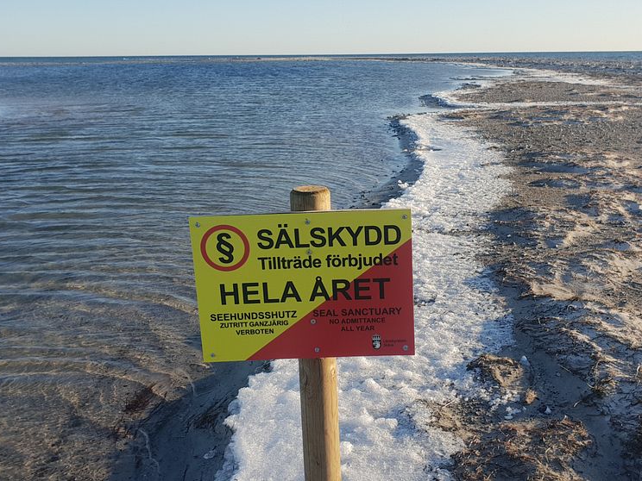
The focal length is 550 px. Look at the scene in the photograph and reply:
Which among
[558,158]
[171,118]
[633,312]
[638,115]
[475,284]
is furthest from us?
[171,118]

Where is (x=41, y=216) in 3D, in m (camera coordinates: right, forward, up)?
(-5.06, 10.23, 0.43)

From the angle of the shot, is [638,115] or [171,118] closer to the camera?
[638,115]

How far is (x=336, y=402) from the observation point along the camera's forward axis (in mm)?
2628

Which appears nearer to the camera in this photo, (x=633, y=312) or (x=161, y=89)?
(x=633, y=312)

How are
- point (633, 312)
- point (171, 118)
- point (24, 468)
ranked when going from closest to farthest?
point (24, 468) → point (633, 312) → point (171, 118)

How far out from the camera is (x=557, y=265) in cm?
684

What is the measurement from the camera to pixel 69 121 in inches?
905

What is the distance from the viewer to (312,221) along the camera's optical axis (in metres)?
2.27

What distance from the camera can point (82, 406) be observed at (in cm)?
502

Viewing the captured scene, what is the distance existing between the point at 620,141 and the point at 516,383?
13.2 meters

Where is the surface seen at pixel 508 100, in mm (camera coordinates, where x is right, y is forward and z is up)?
(9768, 28566, 7293)

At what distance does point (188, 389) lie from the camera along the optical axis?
17.2 feet

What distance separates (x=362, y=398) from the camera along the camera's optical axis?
14.9ft

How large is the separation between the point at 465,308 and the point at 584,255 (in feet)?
7.28

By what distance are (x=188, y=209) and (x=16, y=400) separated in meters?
5.94

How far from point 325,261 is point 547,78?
48.6m

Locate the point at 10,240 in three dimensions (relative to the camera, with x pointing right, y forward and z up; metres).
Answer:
(-4.93, 8.98, -0.01)

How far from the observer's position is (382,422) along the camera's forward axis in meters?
4.21

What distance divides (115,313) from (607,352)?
5.25 m

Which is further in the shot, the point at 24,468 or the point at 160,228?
the point at 160,228

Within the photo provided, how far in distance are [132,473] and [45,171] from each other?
1133 centimetres

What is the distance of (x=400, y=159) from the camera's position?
15360 mm
